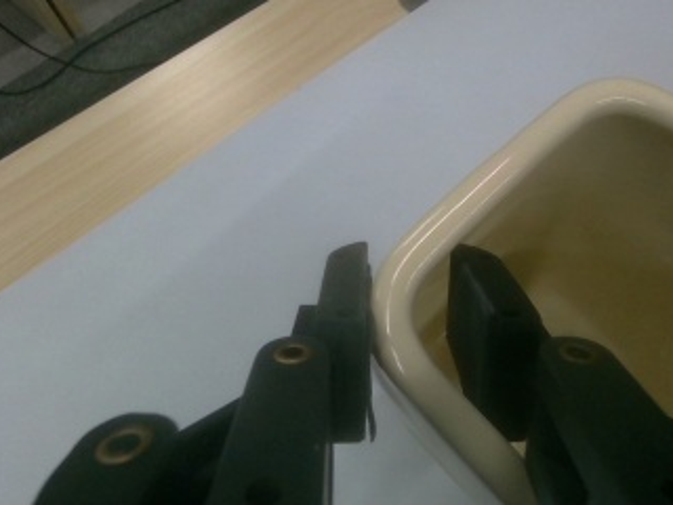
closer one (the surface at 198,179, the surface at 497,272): The surface at 497,272
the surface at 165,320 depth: 23 cm
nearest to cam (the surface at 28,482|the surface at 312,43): The surface at 28,482
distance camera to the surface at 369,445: 20 cm
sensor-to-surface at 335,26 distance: 35 cm
